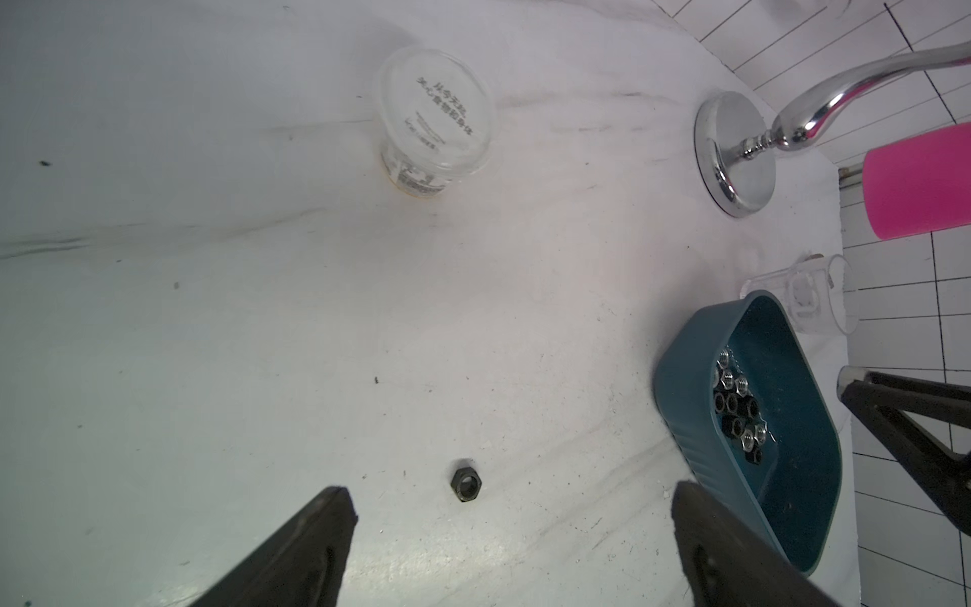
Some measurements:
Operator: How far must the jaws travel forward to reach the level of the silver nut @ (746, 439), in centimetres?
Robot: 20.8 centimetres or so.
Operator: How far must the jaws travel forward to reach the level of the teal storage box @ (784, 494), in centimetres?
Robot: 18.4 centimetres or so.
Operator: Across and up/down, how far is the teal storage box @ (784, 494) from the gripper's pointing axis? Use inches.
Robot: The gripper should go 12.2 inches to the right and 10.0 inches down.
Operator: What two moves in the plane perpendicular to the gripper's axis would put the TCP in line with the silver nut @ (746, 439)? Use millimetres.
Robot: The alignment correction needed for the silver nut @ (746, 439) in the end effector's frame is 267 millimetres to the right and 203 millimetres down.
